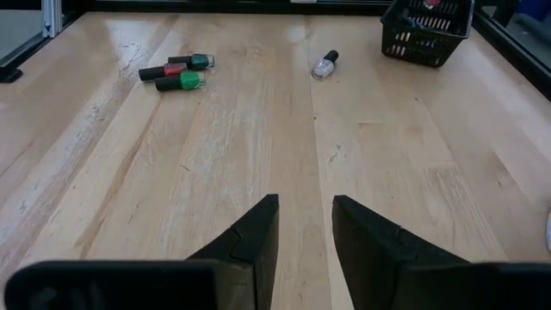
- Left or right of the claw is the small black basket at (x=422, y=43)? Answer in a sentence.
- From the hand's current position, the small black basket is to the right.
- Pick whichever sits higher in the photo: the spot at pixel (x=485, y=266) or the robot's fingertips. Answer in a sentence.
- The robot's fingertips are higher in the photo.
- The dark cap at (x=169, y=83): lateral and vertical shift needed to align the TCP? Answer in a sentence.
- To aim the arm at the dark cap at (x=169, y=83), jog it 5.9 inches left and 0.8 inches up.
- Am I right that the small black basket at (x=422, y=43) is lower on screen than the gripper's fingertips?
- No.
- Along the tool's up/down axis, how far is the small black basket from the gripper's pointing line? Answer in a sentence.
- Measured in the wrist cam image, the small black basket's vertical distance from the end effector's aim line is 2.7 inches up.
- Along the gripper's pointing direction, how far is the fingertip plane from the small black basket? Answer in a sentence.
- The remaining forward travel before the fingers are even with the small black basket is 12.1 inches.
